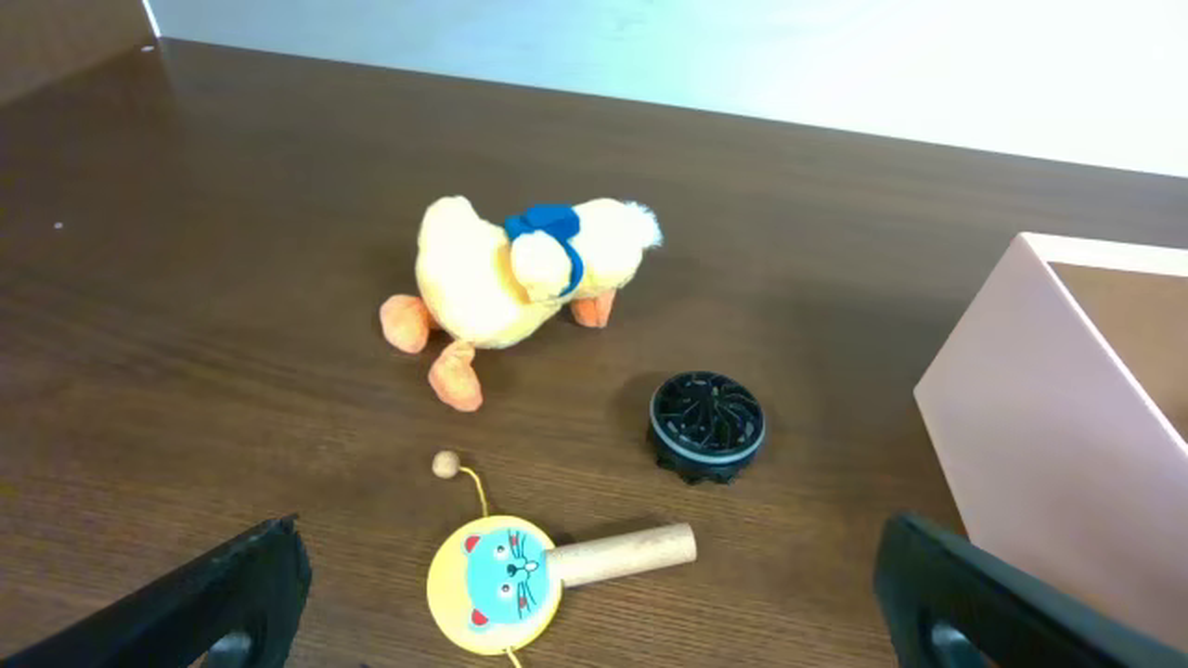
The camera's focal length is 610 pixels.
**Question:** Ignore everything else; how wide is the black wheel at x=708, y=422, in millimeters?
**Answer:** Roughly 51 millimeters.

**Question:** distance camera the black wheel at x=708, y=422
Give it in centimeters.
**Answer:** I'd estimate 26.9 centimeters.

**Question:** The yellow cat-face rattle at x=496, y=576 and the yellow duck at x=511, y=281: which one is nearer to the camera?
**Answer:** The nearer one is the yellow cat-face rattle.

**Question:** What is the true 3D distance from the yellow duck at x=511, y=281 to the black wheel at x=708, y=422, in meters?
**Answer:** About 0.110 meters.

